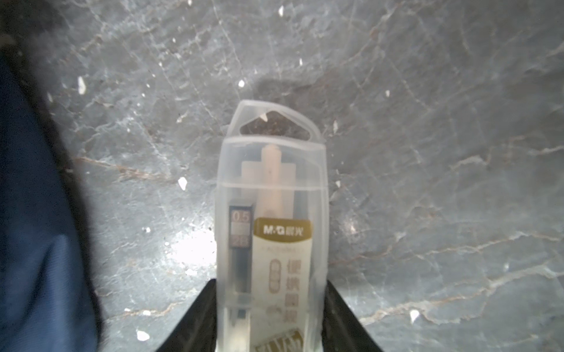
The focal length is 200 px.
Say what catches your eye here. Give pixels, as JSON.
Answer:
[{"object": "clear plastic stationery case", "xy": [272, 188]}]

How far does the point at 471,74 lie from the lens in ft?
0.26

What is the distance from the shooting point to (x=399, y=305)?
10.5cm

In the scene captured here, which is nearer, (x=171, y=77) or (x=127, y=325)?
(x=171, y=77)

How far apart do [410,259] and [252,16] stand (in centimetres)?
12.8

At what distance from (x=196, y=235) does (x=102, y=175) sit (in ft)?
0.18

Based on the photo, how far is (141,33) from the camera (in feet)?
0.28

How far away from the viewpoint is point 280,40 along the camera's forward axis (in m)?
0.08

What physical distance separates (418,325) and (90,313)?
0.610 feet

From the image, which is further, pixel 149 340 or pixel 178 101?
pixel 149 340

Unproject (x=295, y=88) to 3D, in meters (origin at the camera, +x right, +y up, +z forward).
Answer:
(0.011, 0.035, 0.085)

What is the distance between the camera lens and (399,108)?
0.277ft

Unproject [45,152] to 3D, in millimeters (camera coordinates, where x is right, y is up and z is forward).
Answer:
(-109, 11, 95)

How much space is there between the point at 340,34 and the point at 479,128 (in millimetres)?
70

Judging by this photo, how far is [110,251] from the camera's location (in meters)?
0.11

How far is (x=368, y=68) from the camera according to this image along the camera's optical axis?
3.22 inches

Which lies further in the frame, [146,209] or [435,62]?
[146,209]

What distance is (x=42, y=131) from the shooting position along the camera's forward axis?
9.5 cm
